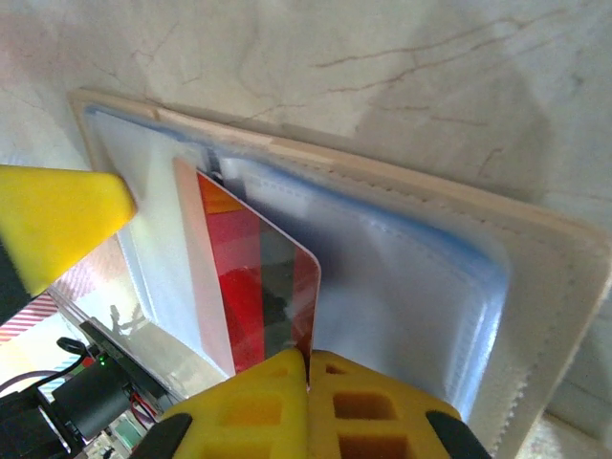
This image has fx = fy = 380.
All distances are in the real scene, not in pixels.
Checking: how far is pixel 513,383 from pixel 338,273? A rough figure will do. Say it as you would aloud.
four centimetres

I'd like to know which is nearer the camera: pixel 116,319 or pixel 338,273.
pixel 338,273

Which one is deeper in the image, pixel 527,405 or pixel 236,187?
pixel 236,187

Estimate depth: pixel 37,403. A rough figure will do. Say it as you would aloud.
thirty-five centimetres

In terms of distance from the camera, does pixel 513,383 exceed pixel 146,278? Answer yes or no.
no

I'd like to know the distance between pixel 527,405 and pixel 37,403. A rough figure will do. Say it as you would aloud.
forty-three centimetres

